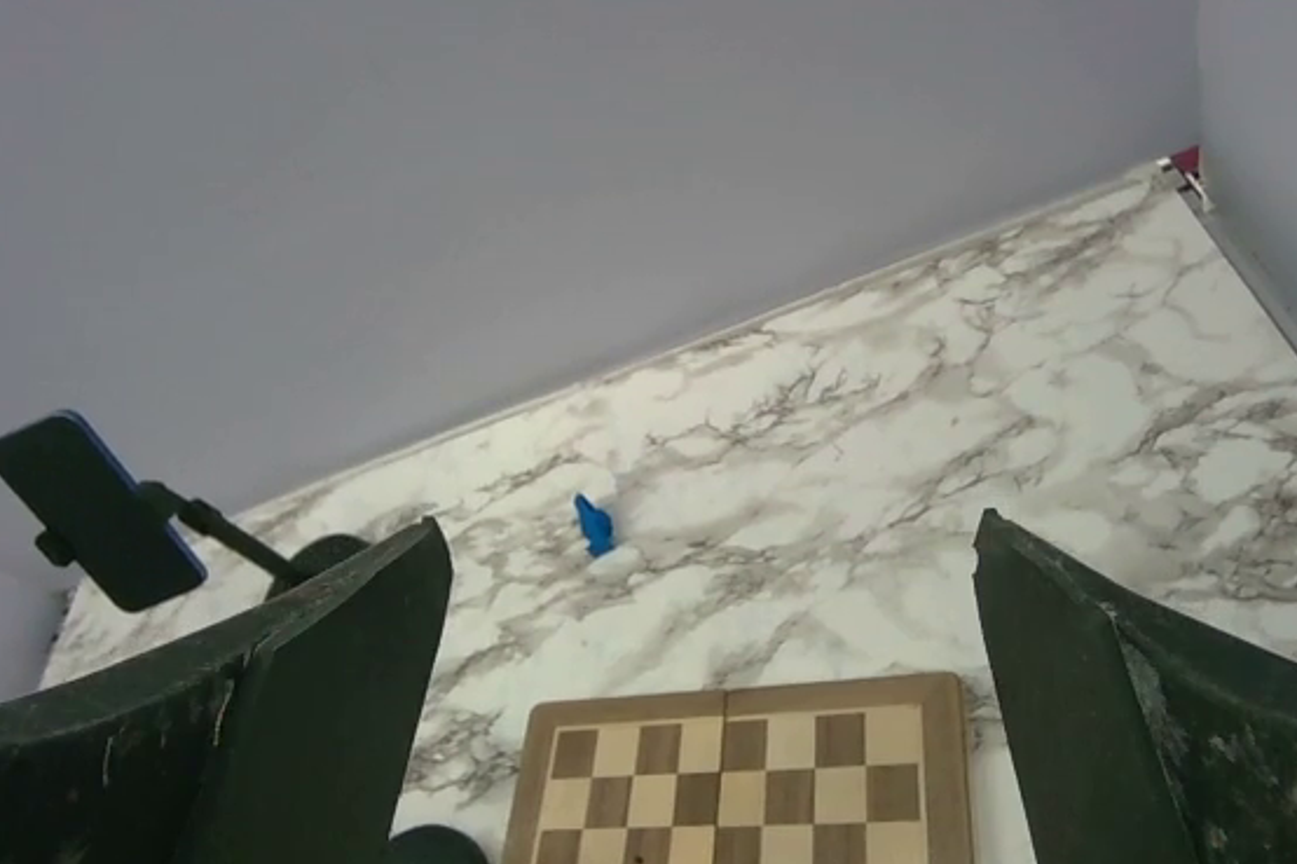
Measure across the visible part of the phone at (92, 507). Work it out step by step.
Physical size ≈ 14.5 cm
Opposite edges: (24, 426), (168, 599)
Size in pixels = √((168 − 24)² + (599 − 426)²) = 225 px
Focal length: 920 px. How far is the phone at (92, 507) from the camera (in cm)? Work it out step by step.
Depth = focal length × physical size ÷ size in pixels = 920 × 14.5 ÷ 225 = 59.3 cm
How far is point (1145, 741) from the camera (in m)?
0.08
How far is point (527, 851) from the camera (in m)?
0.56
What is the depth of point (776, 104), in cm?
66.3
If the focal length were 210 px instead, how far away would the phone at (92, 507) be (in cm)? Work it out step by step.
Depth = focal length × physical size ÷ size in pixels = 210 × 14.5 ÷ 225 = 13.5 cm
